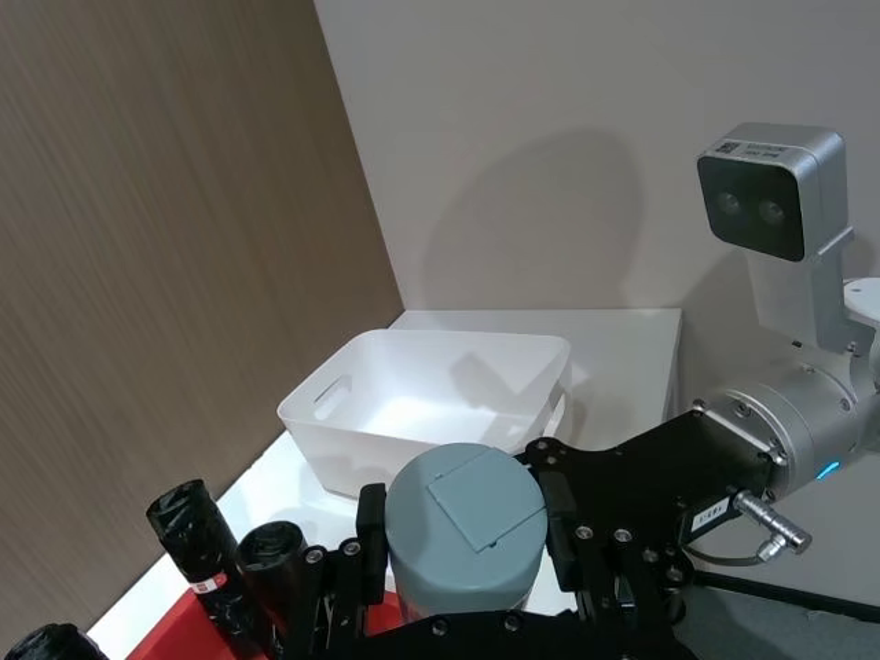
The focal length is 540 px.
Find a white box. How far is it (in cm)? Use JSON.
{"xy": [399, 392], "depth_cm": 75.4}
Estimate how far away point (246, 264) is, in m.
0.711
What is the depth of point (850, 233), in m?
0.196
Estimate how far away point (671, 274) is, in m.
0.786
